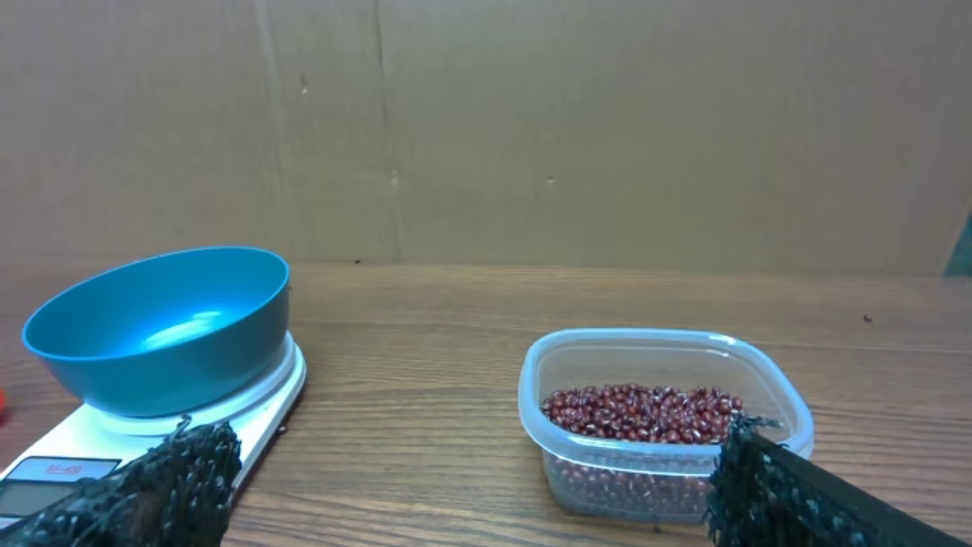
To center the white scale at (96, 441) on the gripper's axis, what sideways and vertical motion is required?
0.264m left / 0.172m down.
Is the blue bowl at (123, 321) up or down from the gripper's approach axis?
Down.
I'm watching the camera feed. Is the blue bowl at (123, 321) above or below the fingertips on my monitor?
Above.
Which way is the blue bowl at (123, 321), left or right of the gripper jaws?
Left.
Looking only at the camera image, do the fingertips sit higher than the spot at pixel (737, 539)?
Yes.
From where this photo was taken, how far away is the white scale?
0.333m.
